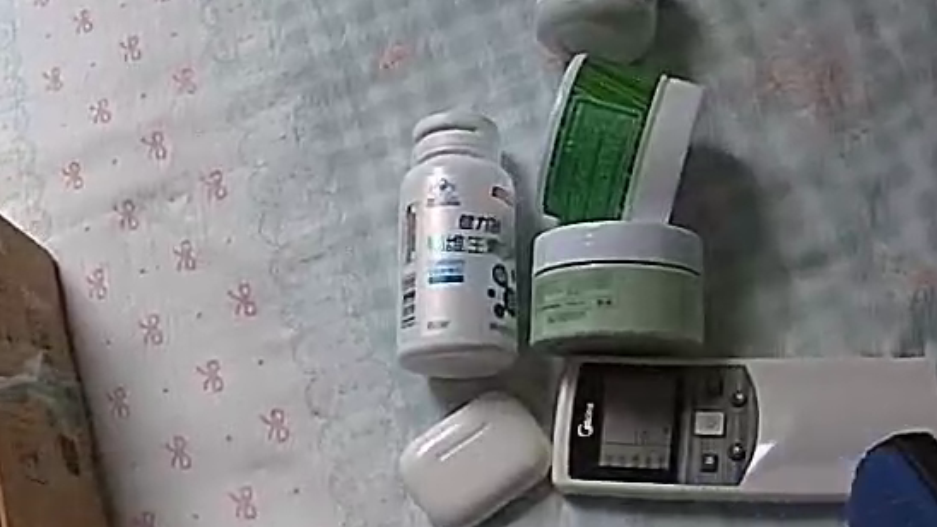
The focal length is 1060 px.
1. Relative to the white earbud case seen at (474,464), is the pale green jar seen at (619,288) on the left or the right in the image?
right
2. With the open cardboard box seen at (43,344) as the fixed target, is the white pill bottle moved down or up in the image?
down
3. Which horizontal direction in the frame leads the white earbud case seen at (474,464) to the open cardboard box seen at (43,344)?
left
4. Is the white earbud case seen at (474,464) too wide for the fingers, given they open to 13 centimeters? True or false?
False
5. Which side of the open cardboard box seen at (43,344) is the tilted green jar seen at (616,139) on in the image, left or right?
right
6. which way does the white pill bottle need to move to get to the remote? left or right?
right
7. To bring the white pill bottle over to the tilted green jar seen at (616,139), does the robot need to move it down or up in the image?
up
